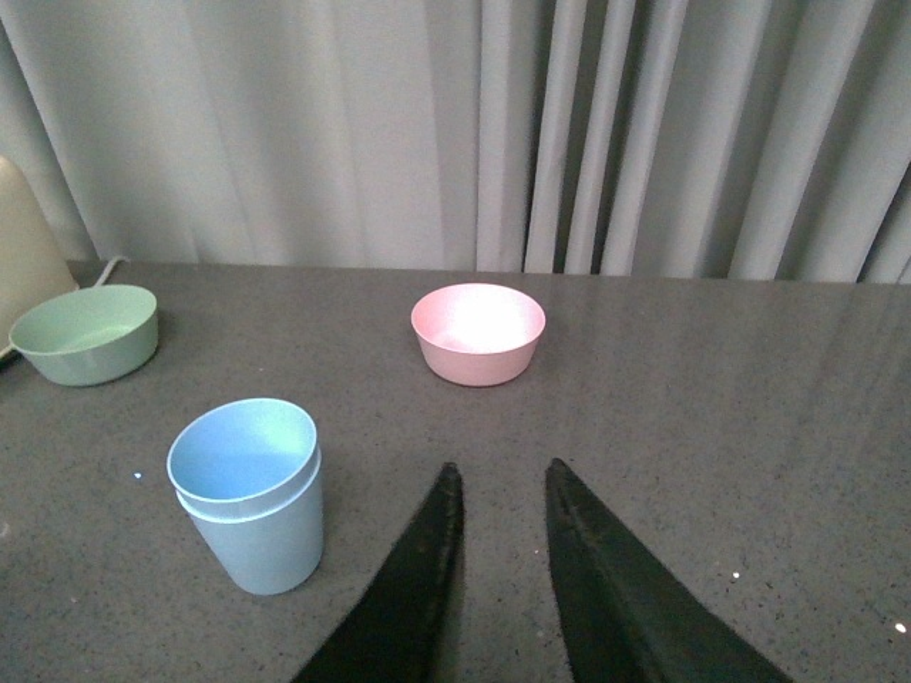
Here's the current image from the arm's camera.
the bowl located at (478, 330) aperture needed	0.112 m
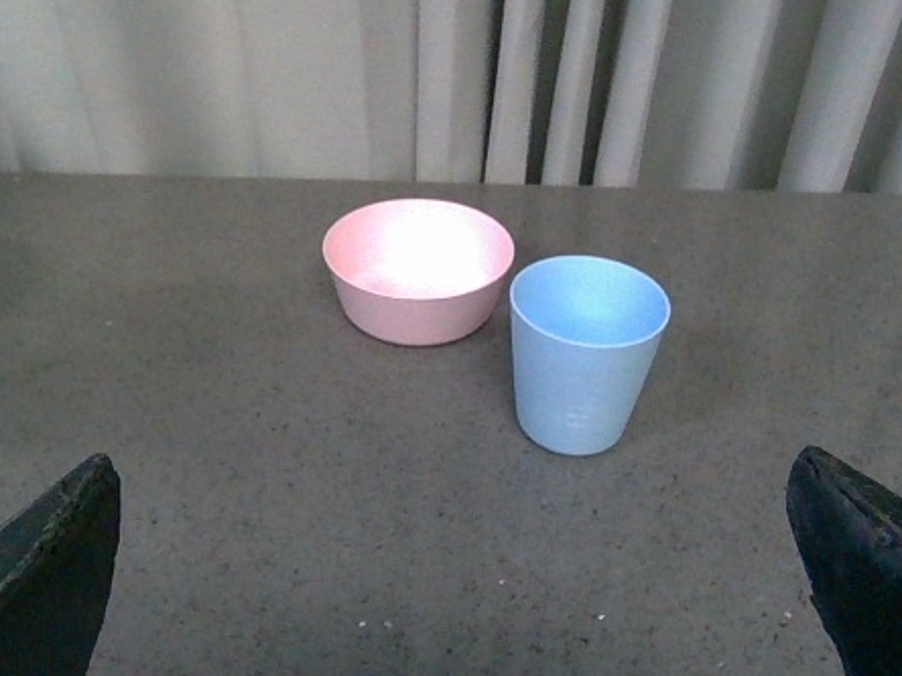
the blue cup located at (590, 317) aperture needed	0.067 m
